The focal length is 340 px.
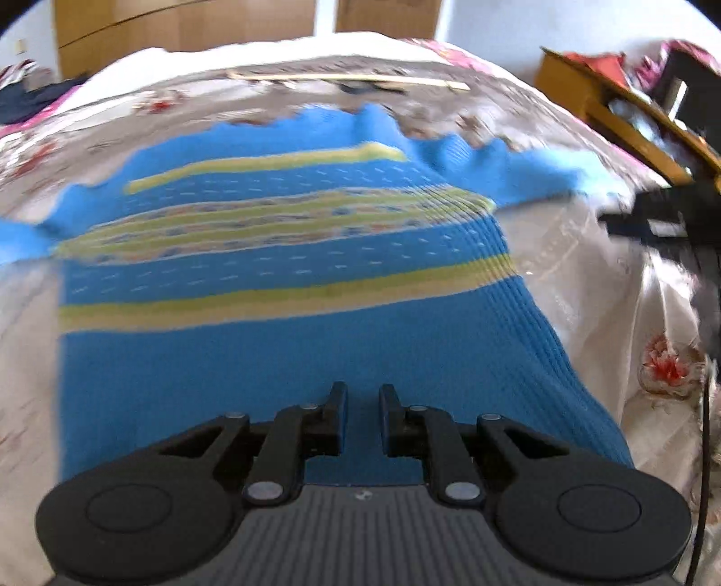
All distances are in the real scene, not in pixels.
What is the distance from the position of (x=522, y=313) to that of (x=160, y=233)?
266 mm

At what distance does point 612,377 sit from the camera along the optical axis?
18.5 cm

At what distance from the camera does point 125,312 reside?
16.8 centimetres

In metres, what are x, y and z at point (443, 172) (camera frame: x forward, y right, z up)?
(0.295, 0.077, 0.133)

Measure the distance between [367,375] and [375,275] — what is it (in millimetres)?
72

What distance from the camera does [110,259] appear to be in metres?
0.19

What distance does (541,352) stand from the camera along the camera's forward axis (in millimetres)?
188

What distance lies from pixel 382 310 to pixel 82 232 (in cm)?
25.1

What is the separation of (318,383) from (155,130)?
1.471 ft

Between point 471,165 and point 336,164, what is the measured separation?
0.13m

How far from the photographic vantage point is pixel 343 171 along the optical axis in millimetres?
278

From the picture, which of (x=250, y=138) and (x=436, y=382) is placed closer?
(x=436, y=382)

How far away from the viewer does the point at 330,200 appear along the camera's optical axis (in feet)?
0.83

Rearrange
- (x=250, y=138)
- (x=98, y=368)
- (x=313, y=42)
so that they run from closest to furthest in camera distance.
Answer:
(x=98, y=368) < (x=250, y=138) < (x=313, y=42)

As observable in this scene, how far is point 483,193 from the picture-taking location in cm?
28.6

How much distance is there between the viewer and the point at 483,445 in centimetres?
8.4

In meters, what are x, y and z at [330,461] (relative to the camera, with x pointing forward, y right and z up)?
(0.133, -0.014, -0.064)

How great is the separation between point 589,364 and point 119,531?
25.9cm

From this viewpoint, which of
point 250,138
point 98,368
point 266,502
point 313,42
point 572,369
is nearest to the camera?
point 266,502

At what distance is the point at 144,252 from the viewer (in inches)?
7.88

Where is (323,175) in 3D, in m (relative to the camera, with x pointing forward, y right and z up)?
(0.273, -0.034, 0.118)
